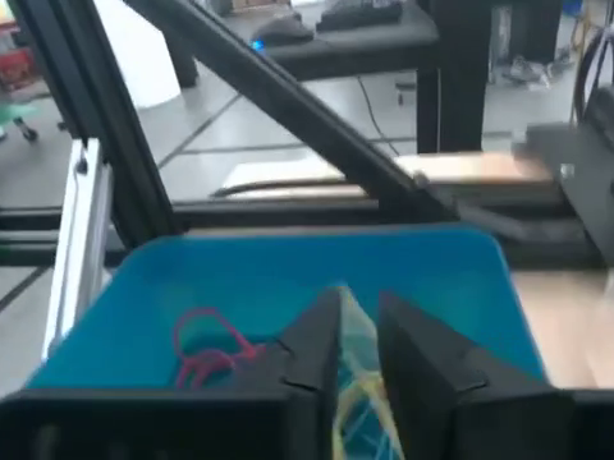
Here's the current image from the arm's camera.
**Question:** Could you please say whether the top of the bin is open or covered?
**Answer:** Open at the top

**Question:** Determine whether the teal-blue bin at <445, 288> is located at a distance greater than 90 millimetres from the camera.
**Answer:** Yes.

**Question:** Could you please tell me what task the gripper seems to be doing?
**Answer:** Picking up stringy items from a bin

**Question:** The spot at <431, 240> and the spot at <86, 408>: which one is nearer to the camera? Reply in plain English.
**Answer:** From the camera's viewpoint, the closer of the spot at <431, 240> and the spot at <86, 408> is the spot at <86, 408>.

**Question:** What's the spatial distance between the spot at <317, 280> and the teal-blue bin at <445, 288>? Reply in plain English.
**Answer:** Going straight from the spot at <317, 280> to the teal-blue bin at <445, 288> covers 65 millimetres.

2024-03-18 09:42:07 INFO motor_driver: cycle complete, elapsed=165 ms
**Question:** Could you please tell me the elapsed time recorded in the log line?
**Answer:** The recorded elapsed time is 165 ms.

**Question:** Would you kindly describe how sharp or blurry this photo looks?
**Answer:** The photo is rather soft and blurry overall, including the gripper in the foreground.

